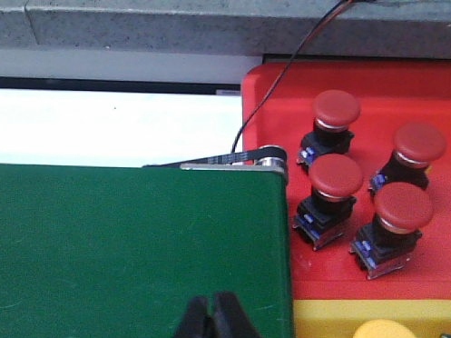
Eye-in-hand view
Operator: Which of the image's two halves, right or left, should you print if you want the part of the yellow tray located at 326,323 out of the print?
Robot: left
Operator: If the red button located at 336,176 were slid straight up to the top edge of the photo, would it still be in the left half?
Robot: no
